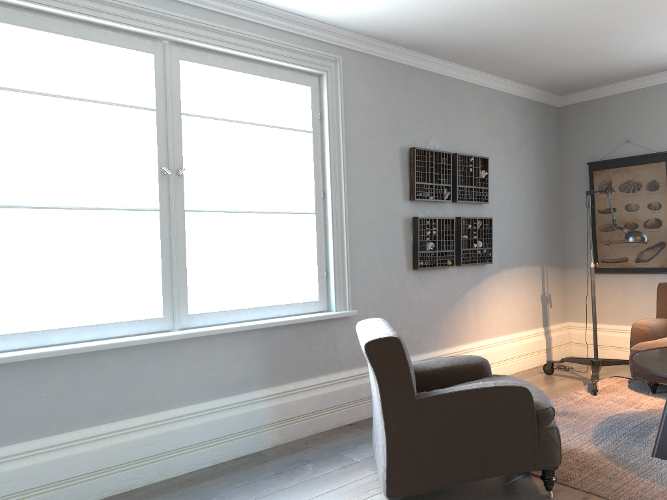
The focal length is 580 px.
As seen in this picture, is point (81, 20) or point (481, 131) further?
point (481, 131)

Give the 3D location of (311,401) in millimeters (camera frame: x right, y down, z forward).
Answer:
(-143, 1014, 3774)

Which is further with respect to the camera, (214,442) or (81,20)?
(214,442)

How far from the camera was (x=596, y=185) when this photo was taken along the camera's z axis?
19.2 feet

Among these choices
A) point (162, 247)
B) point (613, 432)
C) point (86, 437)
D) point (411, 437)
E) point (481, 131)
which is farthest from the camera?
point (481, 131)

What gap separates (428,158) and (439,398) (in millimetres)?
2443

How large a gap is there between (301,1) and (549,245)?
3722mm

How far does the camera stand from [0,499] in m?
2.59

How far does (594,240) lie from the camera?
5.88 m

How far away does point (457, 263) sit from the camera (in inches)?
192

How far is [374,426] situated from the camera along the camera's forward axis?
3217 mm

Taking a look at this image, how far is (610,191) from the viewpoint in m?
5.74

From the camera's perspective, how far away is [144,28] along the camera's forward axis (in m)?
3.14

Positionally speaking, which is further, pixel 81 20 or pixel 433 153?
pixel 433 153

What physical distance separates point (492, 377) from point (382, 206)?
1.60 m

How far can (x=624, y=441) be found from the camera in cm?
336

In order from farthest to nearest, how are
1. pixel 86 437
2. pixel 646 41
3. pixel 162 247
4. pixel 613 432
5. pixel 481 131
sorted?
pixel 481 131
pixel 646 41
pixel 613 432
pixel 162 247
pixel 86 437

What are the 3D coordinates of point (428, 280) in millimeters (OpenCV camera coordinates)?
(765, 275, 4660)

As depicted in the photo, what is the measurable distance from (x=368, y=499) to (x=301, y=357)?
3.95ft

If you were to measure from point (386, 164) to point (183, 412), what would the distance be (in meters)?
2.30

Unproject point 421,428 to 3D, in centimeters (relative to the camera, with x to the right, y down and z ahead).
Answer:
(40, 82, 262)

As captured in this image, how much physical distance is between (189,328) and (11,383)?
949 millimetres

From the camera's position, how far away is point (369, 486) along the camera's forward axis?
9.52 feet
